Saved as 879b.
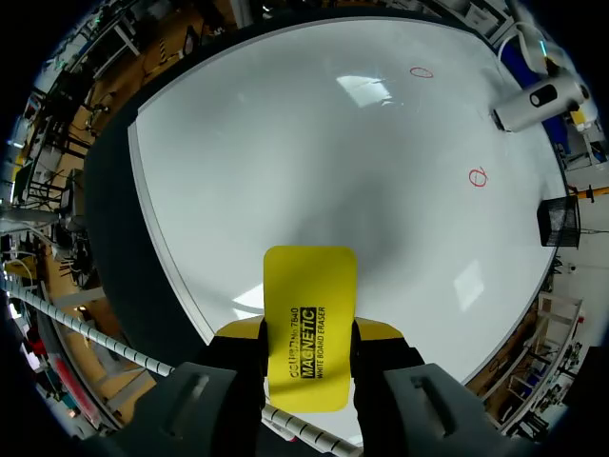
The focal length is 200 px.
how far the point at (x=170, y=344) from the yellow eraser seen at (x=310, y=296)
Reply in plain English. I'd say 0.196 m.
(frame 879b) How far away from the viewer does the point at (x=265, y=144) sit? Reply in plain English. Depth: 0.166 m.
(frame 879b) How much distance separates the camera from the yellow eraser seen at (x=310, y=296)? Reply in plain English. Close to 0.091 m.
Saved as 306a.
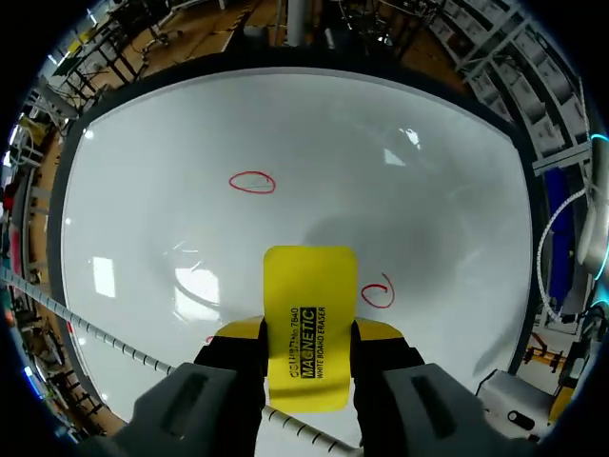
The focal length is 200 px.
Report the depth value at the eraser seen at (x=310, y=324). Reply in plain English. About 0.088 m from the camera.
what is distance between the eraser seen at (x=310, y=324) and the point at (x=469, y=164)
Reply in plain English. About 0.281 m apart.
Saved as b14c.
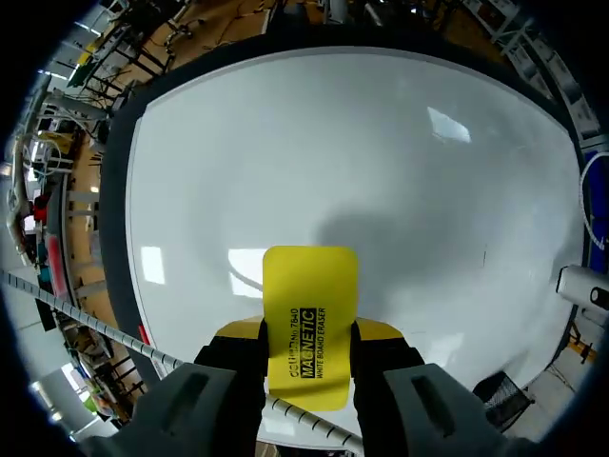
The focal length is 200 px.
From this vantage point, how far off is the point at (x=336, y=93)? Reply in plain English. 0.158 m.
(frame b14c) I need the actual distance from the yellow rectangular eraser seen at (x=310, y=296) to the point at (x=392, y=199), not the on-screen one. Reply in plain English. approx 0.112 m
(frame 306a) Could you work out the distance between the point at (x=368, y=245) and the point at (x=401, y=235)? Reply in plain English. Looks like 0.037 m.
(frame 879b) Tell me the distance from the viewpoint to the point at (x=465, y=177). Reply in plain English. About 0.171 m from the camera.
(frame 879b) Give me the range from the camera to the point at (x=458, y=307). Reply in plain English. Depth: 0.167 m.
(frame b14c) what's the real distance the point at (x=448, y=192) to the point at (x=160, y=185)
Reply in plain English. Around 0.309 m, point to point.
